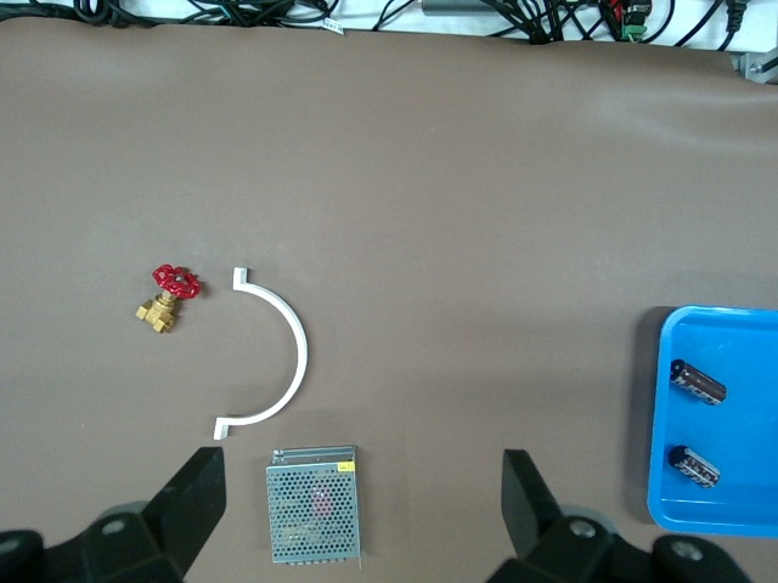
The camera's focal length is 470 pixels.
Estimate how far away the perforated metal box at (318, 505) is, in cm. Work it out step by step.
Actual span ≈ 9.7 cm
Opposite edges: (269, 508), (356, 503)
Span in the image = √((356 − 269)² + (508 − 503)²) = 87 px
Depth = focal length × actual span ÷ span in the image = 470 × 9.7 ÷ 87 = 52.4 cm
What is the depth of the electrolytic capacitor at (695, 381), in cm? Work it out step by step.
Actual span ≈ 6.7 cm
Opposite edges: (671, 368), (724, 398)
Span in the image = √((724 − 671)² + (398 − 368)²) = 61 px
Depth = focal length × actual span ÷ span in the image = 470 × 6.7 ÷ 61 = 51.6 cm
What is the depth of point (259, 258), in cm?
55.4
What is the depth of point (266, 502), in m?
0.557
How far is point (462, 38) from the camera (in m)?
0.558
